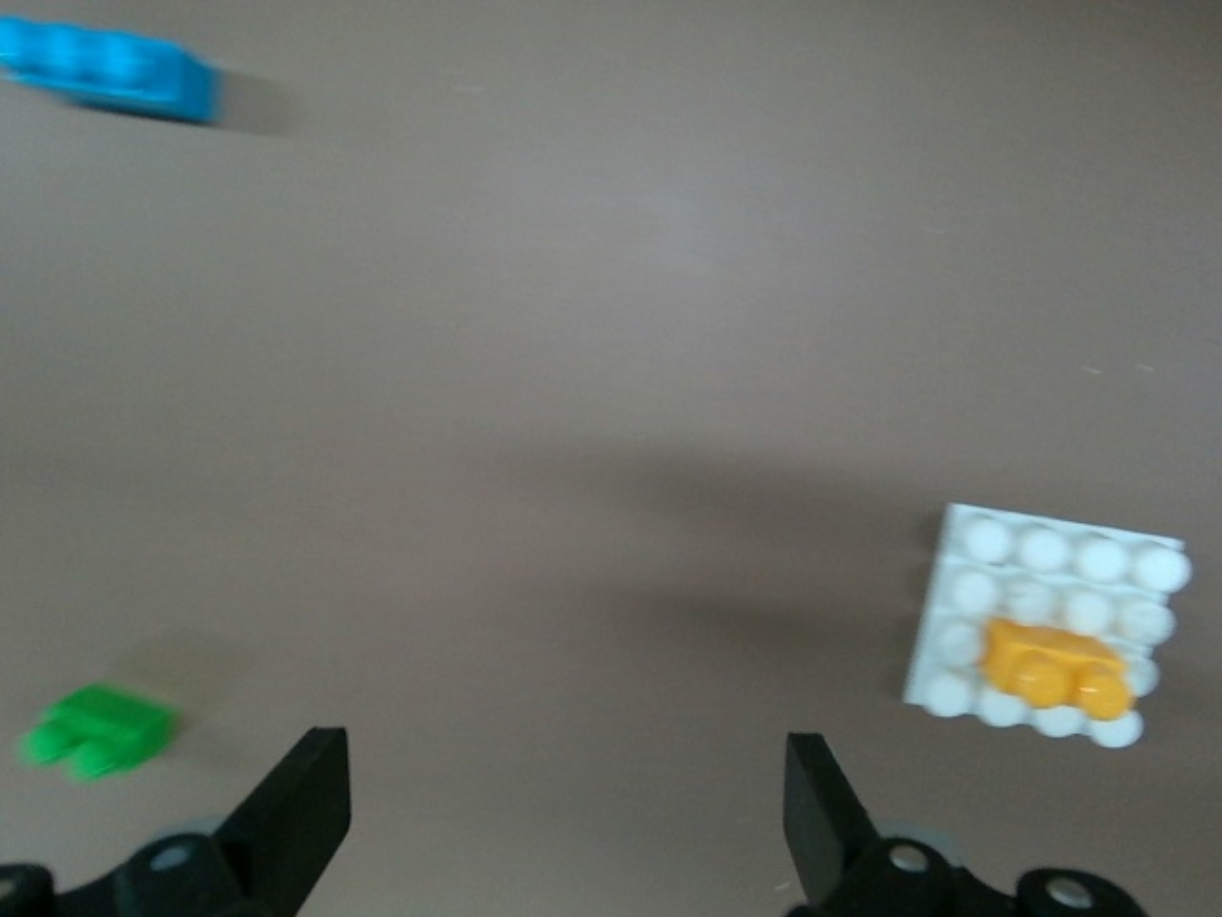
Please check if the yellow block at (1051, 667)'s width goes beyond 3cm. Yes.
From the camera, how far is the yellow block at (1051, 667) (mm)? 398
